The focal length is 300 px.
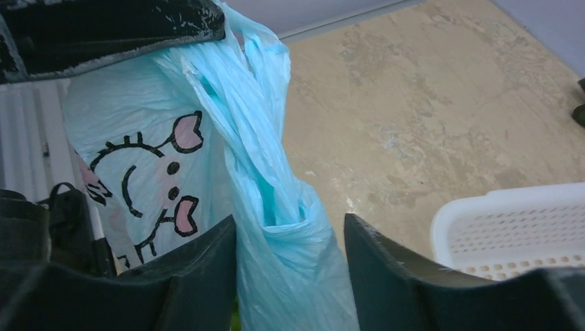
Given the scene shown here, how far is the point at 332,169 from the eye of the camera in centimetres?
37.5

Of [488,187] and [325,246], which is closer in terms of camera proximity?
[325,246]

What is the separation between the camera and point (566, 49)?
49.1 centimetres

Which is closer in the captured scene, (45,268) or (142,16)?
(45,268)

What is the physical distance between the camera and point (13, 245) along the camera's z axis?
0.198 metres

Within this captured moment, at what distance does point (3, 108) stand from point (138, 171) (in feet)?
1.358

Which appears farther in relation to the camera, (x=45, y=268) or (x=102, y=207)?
(x=102, y=207)

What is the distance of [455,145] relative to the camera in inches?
15.69

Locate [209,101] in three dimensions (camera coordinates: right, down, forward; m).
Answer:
(-0.037, -0.028, 0.125)

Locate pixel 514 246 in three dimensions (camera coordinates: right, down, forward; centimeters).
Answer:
(23.3, 8.2, 31.8)

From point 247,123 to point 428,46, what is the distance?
0.460 m

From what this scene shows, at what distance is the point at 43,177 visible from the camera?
357 mm

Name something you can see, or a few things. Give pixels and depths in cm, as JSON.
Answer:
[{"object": "bag", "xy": [276, 179], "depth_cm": 12.6}]

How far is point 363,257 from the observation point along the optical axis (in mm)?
107

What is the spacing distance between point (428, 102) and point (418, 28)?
159 mm

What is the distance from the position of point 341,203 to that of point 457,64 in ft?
1.003

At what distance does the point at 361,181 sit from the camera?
370mm

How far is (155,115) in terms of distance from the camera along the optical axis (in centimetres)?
13.3
